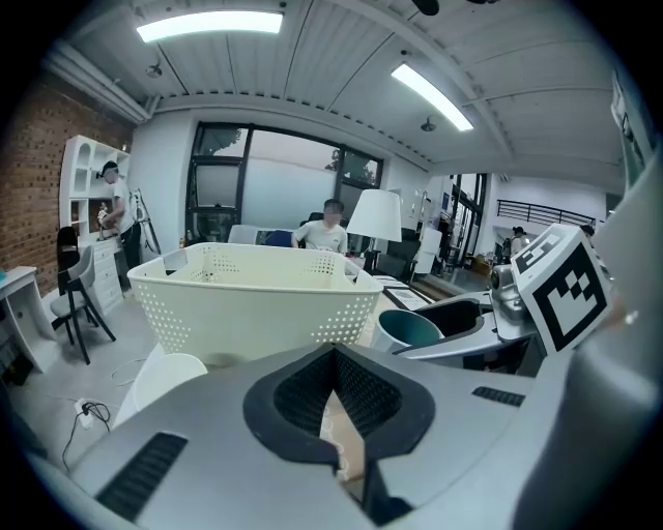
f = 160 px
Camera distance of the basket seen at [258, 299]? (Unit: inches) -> 6.2 inches.
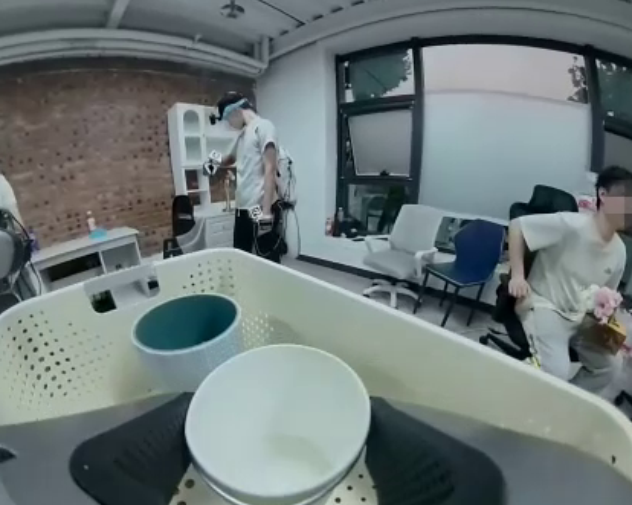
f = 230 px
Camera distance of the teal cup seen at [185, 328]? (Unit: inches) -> 6.7 inches.
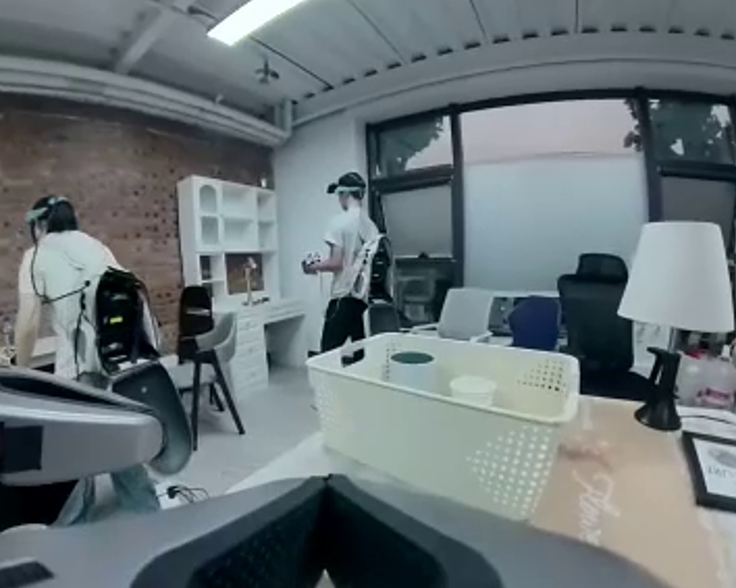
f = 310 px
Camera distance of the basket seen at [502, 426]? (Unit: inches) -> 11.6 inches.
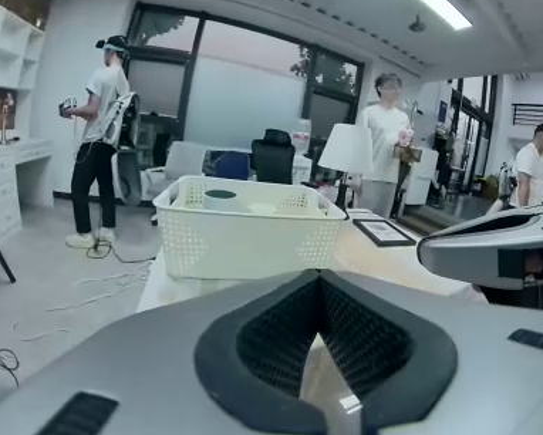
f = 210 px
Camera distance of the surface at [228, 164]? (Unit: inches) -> 96.3 inches.
